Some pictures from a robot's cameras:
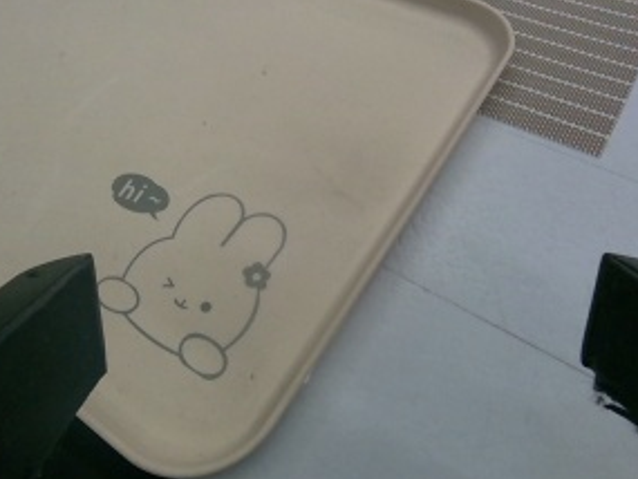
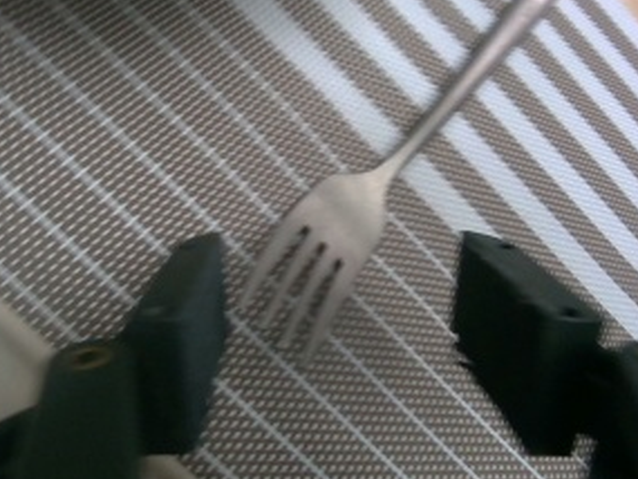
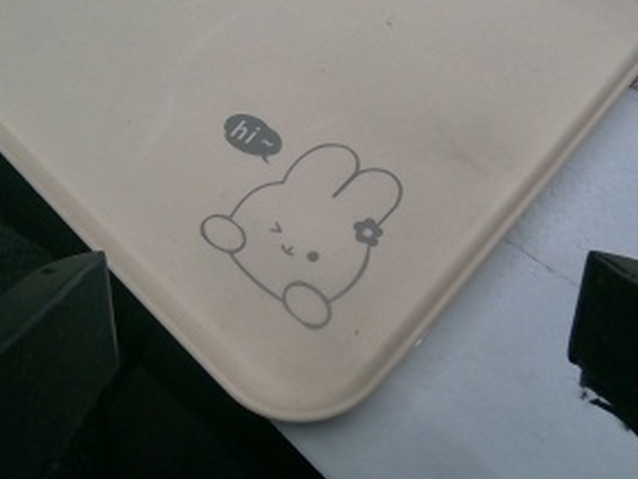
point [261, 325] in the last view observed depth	7.1 in.
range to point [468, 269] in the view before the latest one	3.7 in.
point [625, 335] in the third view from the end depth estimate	3.4 in.
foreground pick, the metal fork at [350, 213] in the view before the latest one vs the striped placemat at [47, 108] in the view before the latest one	The striped placemat.
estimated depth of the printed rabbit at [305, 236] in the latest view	7.7 in.
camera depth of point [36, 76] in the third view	10.1 in.
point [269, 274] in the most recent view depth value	7.5 in.
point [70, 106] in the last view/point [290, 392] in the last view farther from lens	Point [70, 106] in the last view.
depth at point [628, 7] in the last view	9.2 in.
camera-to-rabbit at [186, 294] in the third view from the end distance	7.8 in.
